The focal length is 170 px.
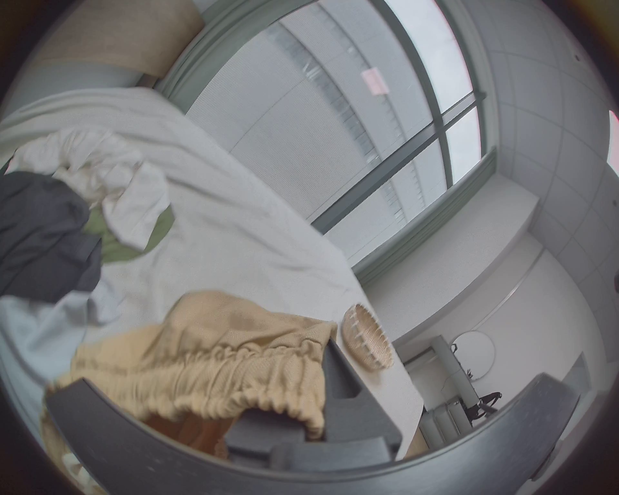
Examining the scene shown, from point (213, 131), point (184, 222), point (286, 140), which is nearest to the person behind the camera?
point (184, 222)

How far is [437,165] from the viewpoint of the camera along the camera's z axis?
1419mm

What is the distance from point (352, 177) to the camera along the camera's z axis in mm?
1376

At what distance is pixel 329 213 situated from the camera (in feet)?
4.860

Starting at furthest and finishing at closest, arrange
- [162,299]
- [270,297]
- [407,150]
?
[407,150], [270,297], [162,299]

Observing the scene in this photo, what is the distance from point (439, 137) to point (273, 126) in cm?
160.5

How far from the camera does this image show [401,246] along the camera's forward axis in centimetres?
178.2

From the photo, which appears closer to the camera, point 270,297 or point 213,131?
point 270,297

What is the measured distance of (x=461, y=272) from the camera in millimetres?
1439

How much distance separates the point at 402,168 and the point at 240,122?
1.382 meters

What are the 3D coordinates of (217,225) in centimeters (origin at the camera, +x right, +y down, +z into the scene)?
(-23.3, -5.7, 39.1)

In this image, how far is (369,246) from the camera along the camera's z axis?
1.847 m

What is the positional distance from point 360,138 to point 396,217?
36.83 inches

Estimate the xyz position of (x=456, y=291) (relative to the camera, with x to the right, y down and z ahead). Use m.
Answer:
(1.587, 0.473, 1.403)

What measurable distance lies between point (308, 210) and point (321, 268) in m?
0.766

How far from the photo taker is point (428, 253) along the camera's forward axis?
5.830 ft

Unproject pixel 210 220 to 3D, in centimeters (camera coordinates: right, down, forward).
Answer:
(-24.8, -6.9, 37.8)

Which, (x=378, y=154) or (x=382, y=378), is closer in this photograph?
(x=382, y=378)

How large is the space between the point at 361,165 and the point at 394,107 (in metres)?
0.585

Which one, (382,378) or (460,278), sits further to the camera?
(460,278)

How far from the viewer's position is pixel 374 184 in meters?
1.322

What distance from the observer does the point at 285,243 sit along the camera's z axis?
26.17 inches

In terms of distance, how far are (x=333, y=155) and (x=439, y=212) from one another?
4.626ft
